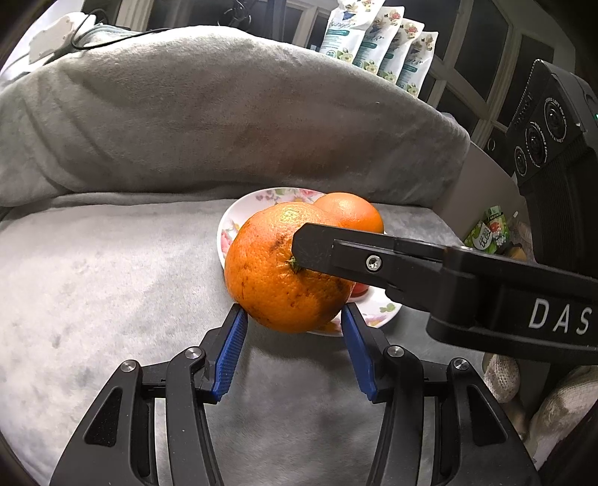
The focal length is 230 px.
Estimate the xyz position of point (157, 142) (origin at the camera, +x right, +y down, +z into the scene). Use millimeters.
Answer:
(-141, -108, 187)

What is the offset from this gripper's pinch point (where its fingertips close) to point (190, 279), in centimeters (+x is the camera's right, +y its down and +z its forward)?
(-8.6, -0.9, 4.5)

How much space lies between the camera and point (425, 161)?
32.9 centimetres

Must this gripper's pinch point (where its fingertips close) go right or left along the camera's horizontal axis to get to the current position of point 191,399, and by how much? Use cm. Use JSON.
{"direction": "left", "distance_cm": 3.1}

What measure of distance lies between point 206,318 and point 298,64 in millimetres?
250

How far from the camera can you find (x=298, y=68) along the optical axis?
0.595 ft

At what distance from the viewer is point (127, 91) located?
13.5 cm

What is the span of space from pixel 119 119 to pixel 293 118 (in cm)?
18.6

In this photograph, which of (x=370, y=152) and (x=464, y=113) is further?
(x=464, y=113)

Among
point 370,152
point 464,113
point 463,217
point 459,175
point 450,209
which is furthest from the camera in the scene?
point 464,113

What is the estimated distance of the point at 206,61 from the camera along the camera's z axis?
5.78 inches

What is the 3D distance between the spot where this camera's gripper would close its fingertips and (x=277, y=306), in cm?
2.9

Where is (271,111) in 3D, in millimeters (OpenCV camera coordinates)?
(-24, -139, 204)

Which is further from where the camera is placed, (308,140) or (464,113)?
(464,113)

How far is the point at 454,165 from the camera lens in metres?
0.350

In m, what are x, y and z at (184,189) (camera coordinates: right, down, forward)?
(-0.132, -0.071, 0.247)

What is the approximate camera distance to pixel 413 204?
393 mm

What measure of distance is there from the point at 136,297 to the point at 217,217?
123 mm

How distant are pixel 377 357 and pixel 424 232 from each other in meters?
0.328

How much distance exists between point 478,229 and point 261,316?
79.2 centimetres

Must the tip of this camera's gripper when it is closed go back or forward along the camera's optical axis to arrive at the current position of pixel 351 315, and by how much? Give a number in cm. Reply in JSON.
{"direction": "back", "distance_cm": 2.4}

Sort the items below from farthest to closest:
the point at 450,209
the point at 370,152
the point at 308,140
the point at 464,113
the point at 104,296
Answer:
the point at 464,113
the point at 450,209
the point at 370,152
the point at 308,140
the point at 104,296

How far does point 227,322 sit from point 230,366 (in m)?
0.022

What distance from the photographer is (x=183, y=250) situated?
0.194m

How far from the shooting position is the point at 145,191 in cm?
23.2

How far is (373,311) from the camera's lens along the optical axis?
171 millimetres

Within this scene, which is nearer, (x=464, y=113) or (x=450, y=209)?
(x=450, y=209)
